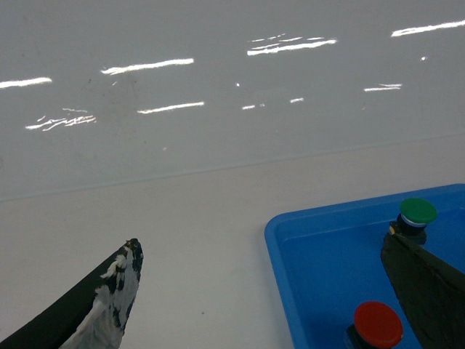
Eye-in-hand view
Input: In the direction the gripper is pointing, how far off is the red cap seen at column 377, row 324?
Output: 0.070m
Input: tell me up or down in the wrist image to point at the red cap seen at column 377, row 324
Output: Down
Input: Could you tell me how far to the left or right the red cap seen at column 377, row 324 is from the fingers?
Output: 0.105m right
